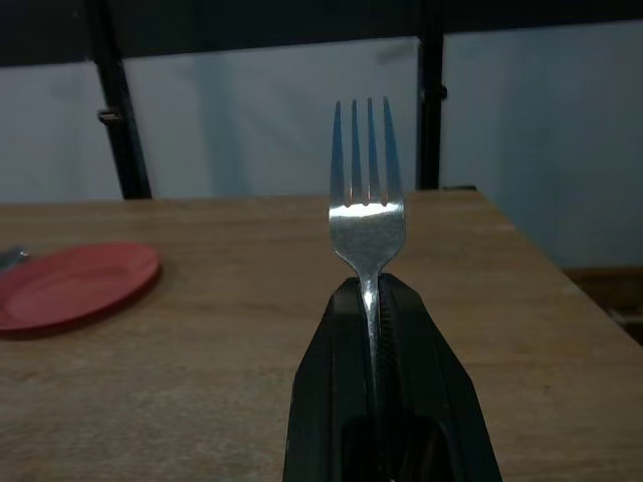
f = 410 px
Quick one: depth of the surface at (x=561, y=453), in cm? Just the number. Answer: 22.1
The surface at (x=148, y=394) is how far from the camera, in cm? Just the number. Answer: 28.1
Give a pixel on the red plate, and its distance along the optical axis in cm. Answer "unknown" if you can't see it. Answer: (x=70, y=283), 44.9 cm
